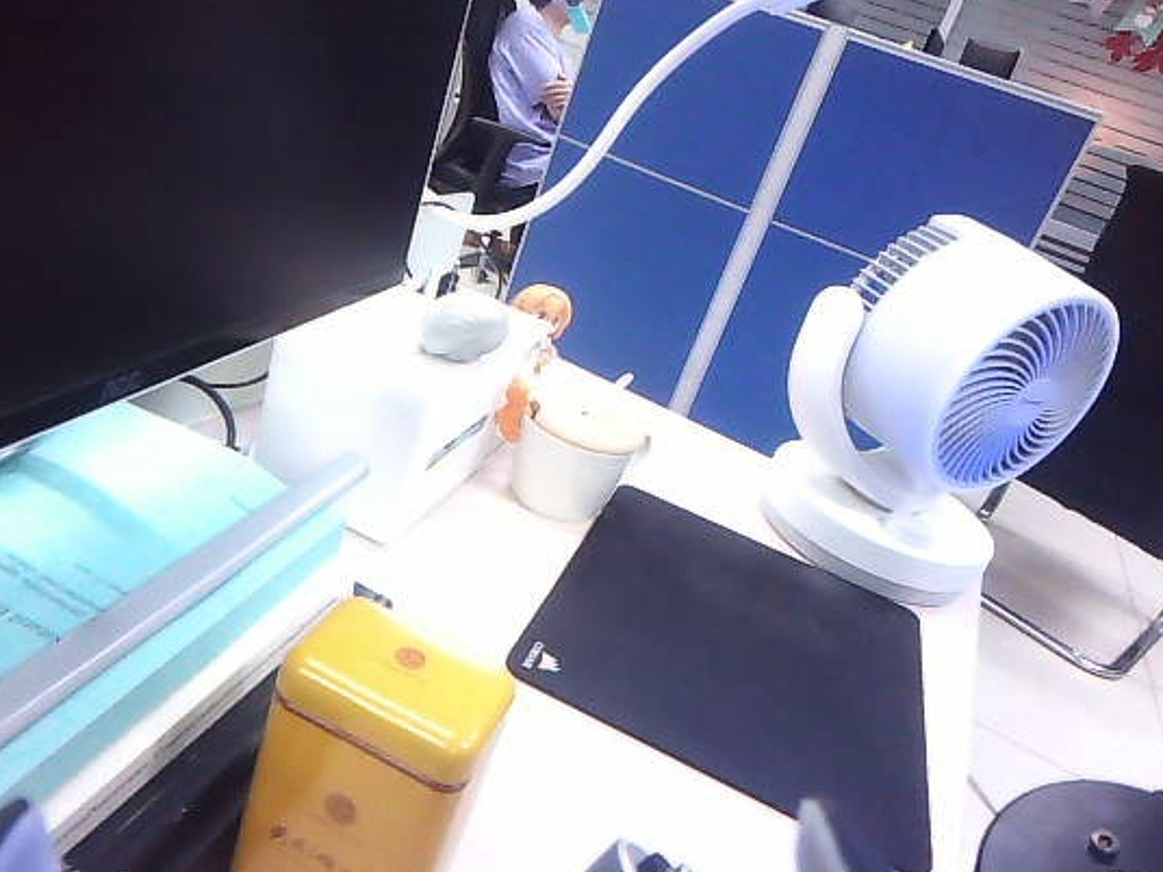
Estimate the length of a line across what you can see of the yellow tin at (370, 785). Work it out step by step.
True span ≈ 8.2 cm
Edge pixels: (261, 740), (453, 820)
Span in pixels = √((453 - 261)² + (820 - 740)²) = 208 px
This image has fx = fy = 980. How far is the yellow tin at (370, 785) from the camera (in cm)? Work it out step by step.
Depth = focal length × true span / span in pixels = 980 × 8.2 / 208 = 38.6 cm
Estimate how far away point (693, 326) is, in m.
2.712
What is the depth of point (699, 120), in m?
2.563
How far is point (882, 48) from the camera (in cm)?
234.1
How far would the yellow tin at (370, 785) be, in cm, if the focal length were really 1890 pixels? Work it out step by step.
Depth = focal length × true span / span in pixels = 1890 × 8.2 / 208 = 74.5 cm
